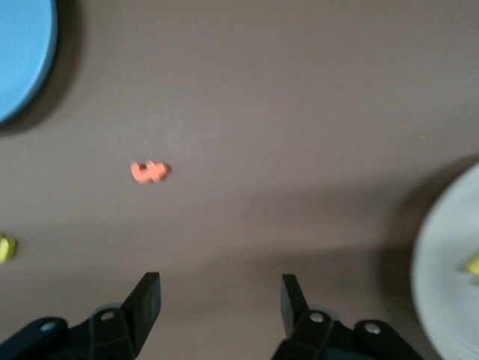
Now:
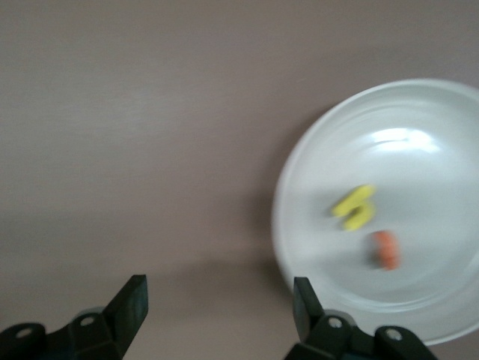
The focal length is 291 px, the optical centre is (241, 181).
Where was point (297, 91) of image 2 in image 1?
[423, 146]
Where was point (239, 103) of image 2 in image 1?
[364, 160]
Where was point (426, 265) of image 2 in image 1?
out of view
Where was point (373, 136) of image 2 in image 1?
out of view
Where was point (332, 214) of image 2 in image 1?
[466, 269]
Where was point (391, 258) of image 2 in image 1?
out of view
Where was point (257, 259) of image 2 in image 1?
[383, 311]
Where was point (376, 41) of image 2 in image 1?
out of view
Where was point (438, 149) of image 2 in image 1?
out of view
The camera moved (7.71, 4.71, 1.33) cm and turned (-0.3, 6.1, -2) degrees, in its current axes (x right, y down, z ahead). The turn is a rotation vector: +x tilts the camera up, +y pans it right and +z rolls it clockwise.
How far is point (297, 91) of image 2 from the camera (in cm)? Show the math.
In image 1: (423, 146)
Lens distortion: small
With the camera's turn undone = (423, 146) rotated by (0.3, -6.1, 2) degrees = (384, 152)
Disparity in x = 384 - 297 = 87 px
Pixels from centre = 384 - 241 = 143 px
Depth = (focal length * move right - pixels from centre * move ahead) / disparity = (291 * 7.71 - 143 * 1.33) / 87 = (2243.61 - 190.19) / 87 = 2053.42 / 87 = 23.6 cm
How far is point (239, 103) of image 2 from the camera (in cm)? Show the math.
In image 1: (364, 160)
Lens distortion: small
With the camera's turn undone = (364, 160) rotated by (0.3, -6.1, 2) degrees = (330, 163)
Disparity in x = 330 - 239 = 91 px
Pixels from centre = 330 - 241 = 89 px
Depth = (focal length * move right - pixels from centre * move ahead) / disparity = (291 * 7.71 - 89 * 1.33) / 91 = (2243.61 - 118.37) / 91 = 2125.24 / 91 = 23.4 cm
